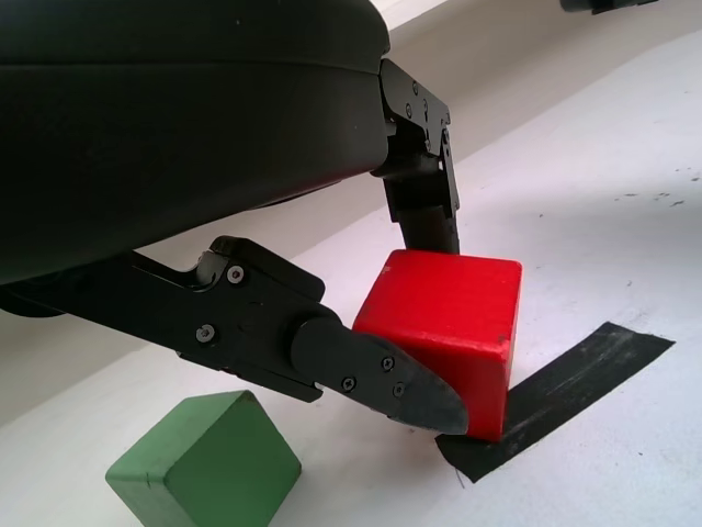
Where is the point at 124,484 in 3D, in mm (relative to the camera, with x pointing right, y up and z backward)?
(-77, -77, -146)

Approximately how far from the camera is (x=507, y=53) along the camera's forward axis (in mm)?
569

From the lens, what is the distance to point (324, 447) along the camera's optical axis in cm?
18.3

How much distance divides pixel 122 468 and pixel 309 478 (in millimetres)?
69

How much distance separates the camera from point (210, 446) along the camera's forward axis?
0.143 metres

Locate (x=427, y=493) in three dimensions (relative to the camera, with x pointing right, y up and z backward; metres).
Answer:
(0.025, -0.076, -0.140)

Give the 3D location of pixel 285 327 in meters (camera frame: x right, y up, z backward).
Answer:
(-0.013, -0.014, -0.090)

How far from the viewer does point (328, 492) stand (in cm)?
16.2

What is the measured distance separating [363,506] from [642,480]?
3.35 inches

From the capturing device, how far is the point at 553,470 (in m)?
0.125

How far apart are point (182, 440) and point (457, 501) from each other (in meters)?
0.092

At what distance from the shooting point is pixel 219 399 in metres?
0.159

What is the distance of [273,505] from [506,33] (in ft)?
2.000

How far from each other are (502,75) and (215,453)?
1.906ft

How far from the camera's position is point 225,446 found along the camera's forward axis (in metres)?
0.148

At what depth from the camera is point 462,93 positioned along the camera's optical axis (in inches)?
22.05

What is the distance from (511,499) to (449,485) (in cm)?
2.1

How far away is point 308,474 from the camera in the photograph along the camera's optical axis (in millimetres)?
174
